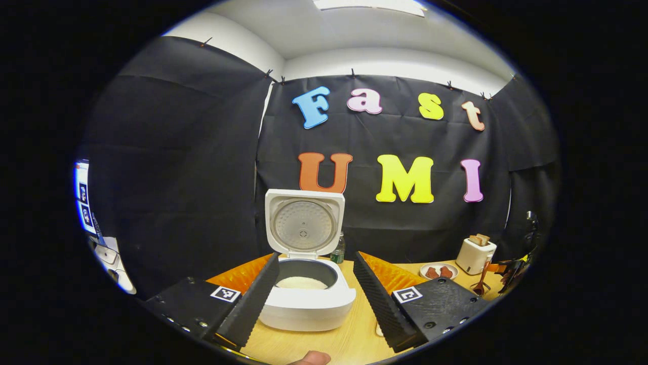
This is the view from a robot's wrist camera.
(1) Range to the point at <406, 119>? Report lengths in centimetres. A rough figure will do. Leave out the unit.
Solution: 81
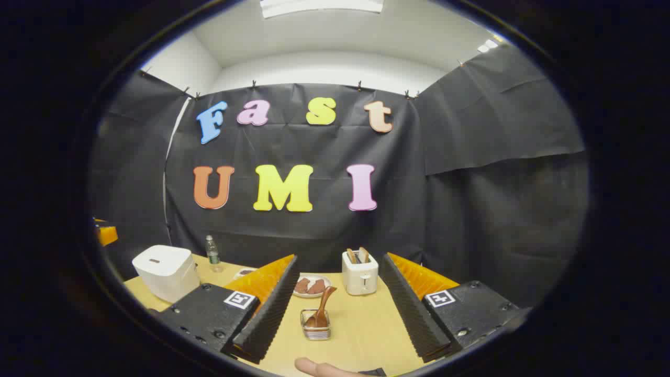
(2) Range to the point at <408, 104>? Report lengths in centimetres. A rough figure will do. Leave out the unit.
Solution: 105
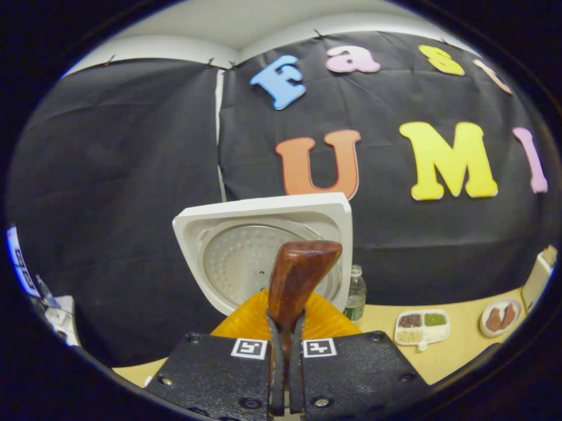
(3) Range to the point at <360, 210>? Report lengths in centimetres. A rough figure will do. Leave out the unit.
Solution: 60
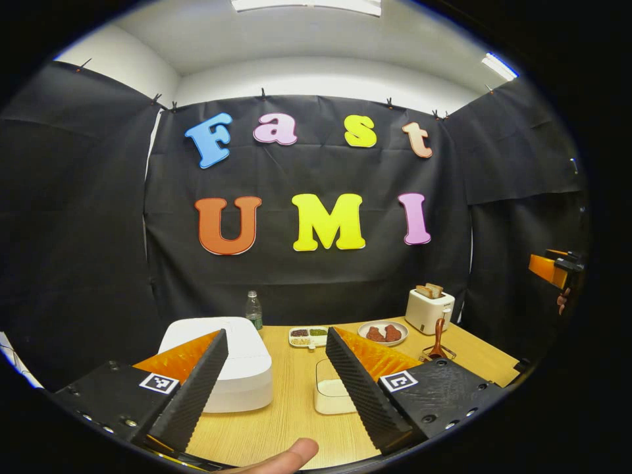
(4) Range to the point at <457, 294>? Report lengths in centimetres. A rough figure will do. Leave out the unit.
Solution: 88
